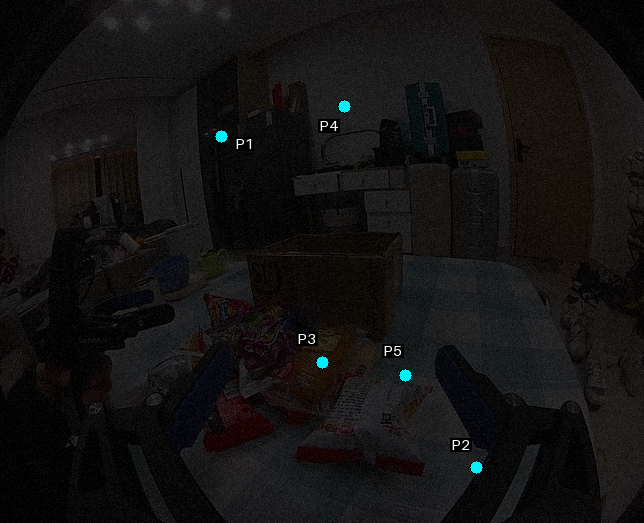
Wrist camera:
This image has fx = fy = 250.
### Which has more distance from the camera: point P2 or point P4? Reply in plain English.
Between point P4 and point P2, the object deeper in the scene is point P4.

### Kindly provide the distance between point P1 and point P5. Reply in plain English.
Point P5 lies at a distance from point P1 of about 4.001 m.

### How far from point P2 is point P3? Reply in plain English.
Going straight from point P3 to point P2 covers 0.172 m.

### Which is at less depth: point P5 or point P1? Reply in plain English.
Comparing point P5 with point P1, the nearer to the camera is point P5.

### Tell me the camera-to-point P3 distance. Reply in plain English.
Along the camera's viewing axis, point P3 is 0.215 m out.

